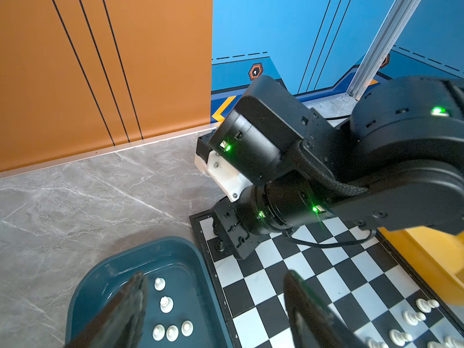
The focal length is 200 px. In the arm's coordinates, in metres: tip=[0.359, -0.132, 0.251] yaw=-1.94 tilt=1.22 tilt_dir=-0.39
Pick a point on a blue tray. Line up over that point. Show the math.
Blue tray: at (167, 257)
Where the gripper would land: (205, 336)
Offset right in the picture ≈ -0.063 m
Offset up in the picture ≈ 0.090 m
Picture right, in the arm's axes = (cos(yaw), sin(yaw)) = (cos(-1.94), sin(-1.94)) = (-0.361, -0.933)
Picture up, in the arm's axes = (-sin(yaw), cos(yaw)) = (0.933, -0.361)
Move = offset right × picture right + offset up × picture up = -0.063 × (-0.361, -0.933) + 0.090 × (0.933, -0.361) = (0.107, 0.026) m
Target = tip + move = (0.359, -0.132) + (0.107, 0.026) = (0.466, -0.106) m
Distance to move = √(0.107² + 0.026²) = 0.110 m
Lined up before moving (within 0.02 m)? 0.110 ≥ 0.02, so no
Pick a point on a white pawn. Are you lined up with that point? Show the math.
White pawn: at (413, 318)
Where the gripper would land: (205, 336)
Offset right in the picture ≈ 0.282 m
Offset up in the picture ≈ 0.014 m
Picture right, in the arm's axes = (cos(yaw), sin(yaw)) = (cos(-1.94), sin(-1.94)) = (-0.361, -0.933)
Picture up, in the arm's axes = (-sin(yaw), cos(yaw)) = (0.933, -0.361)
Move = offset right × picture right + offset up × picture up = 0.282 × (-0.361, -0.933) + 0.014 × (0.933, -0.361) = (-0.089, -0.268) m
Target = tip + move = (0.359, -0.132) + (-0.089, -0.268) = (0.270, -0.400) m
Distance to move = √((-0.089)² + (-0.268)²) = 0.282 m
Lined up (within 0.02 m)? 0.282 ≥ 0.02, so no
